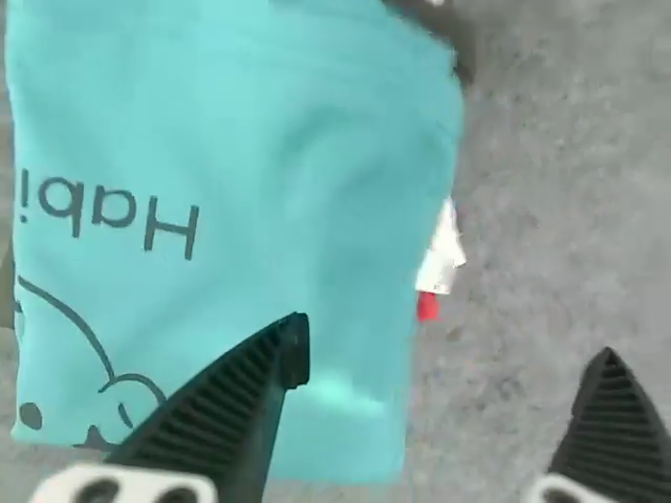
1. From this vantage point, how far off is the spot at pixel [354, 125]? Answer in cm. Just the number.
20.6
2. From this vantage point, how far off is the spot at pixel [634, 305]? Answer in cm. Just the number.
28.7
3. From this vantage point, how far off is the spot at pixel [563, 93]? Answer in cm. Just the number.
25.5
